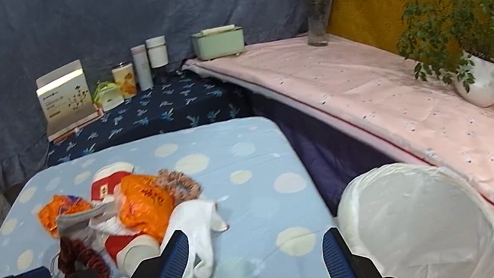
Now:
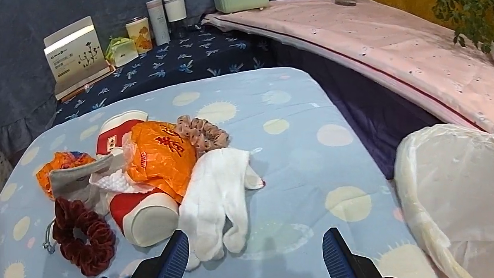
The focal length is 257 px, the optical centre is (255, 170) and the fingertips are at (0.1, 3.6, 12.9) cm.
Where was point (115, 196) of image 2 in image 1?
[109, 237]
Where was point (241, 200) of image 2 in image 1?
[207, 241]
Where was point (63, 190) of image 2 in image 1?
[66, 231]
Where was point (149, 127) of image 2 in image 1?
[135, 180]
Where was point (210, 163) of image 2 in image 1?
[183, 212]
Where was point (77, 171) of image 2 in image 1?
[78, 216]
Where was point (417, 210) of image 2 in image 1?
[353, 244]
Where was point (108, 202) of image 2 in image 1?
[104, 241]
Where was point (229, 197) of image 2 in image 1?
[198, 238]
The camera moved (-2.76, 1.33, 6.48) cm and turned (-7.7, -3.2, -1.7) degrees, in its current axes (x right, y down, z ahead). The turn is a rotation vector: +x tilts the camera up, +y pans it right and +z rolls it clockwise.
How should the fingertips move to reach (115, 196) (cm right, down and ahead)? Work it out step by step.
Same point in image 1: (109, 237)
Lens distortion: too large to triangulate
Depth: about 23.7 cm
Right of the camera: about -14.6 cm
Down from the camera: about 2.7 cm
Offset = (right, down, depth) - fingertips = (-14.6, 2.7, 23.7) - (0.1, 3.6, 12.9) = (-14.7, -0.9, 10.8) cm
Between the fingers? no
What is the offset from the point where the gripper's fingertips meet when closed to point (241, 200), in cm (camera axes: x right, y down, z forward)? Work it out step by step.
Same point in image 1: (207, 241)
Lens distortion: too large to triangulate
Depth: about 22.5 cm
Right of the camera = (x - centre x) * depth / focal length = (241 - 255) * 22.5 / 257 = -1.2 cm
Down from the camera = (y - centre y) * depth / focal length = (200 - 170) * 22.5 / 257 = 2.6 cm
Offset = (right, down, depth) - fingertips = (-1.2, 2.6, 22.5) - (0.1, 3.6, 12.9) = (-1.3, -1.0, 9.6) cm
Between the fingers? no
